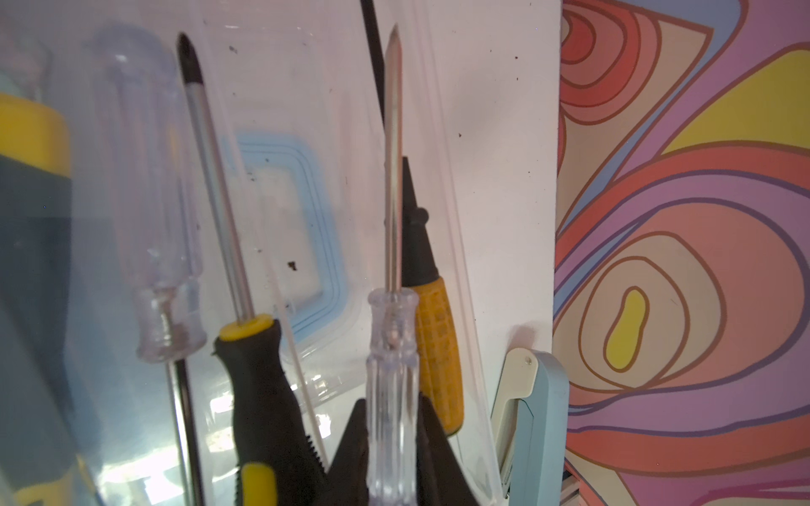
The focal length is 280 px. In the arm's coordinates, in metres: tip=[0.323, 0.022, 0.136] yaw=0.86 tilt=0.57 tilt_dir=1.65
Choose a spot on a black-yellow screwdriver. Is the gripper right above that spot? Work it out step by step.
Black-yellow screwdriver: at (258, 372)
Going straight down, the gripper lands at: (385, 413)
Error right in the image ≈ -0.038 m
Error up in the image ≈ 0.019 m
Image right, in the arm's axes = (cos(yaw), sin(yaw)) = (cos(0.86), sin(0.86)) = (0.652, 0.758)
Image up, in the arm's axes = (-sin(yaw), cos(yaw)) = (-0.758, 0.652)
Move = error right × image right + error up × image up = -0.038 × (0.652, 0.758) + 0.019 × (-0.758, 0.652) = (-0.039, -0.016) m
New position = tip + move = (0.323, 0.022) + (-0.039, -0.016) = (0.284, 0.006) m
Distance to move = √((-0.039)² + (-0.016)²) = 0.042 m
Lined up (within 0.02 m)? 0.042 ≥ 0.02, so no
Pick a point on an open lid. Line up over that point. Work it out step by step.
Open lid: at (306, 110)
Going straight down, the gripper lands at: (385, 413)
Error right in the image ≈ -0.004 m
Error up in the image ≈ 0.134 m
Image right, in the arm's axes = (cos(yaw), sin(yaw)) = (cos(0.86), sin(0.86)) = (0.652, 0.758)
Image up, in the arm's axes = (-sin(yaw), cos(yaw)) = (-0.758, 0.652)
Move = error right × image right + error up × image up = -0.004 × (0.652, 0.758) + 0.134 × (-0.758, 0.652) = (-0.104, 0.084) m
New position = tip + move = (0.323, 0.022) + (-0.104, 0.084) = (0.219, 0.106) m
Distance to move = √((-0.104)² + 0.084²) = 0.134 m
Lined up already (within 0.02 m)? 0.134 ≥ 0.02, so no
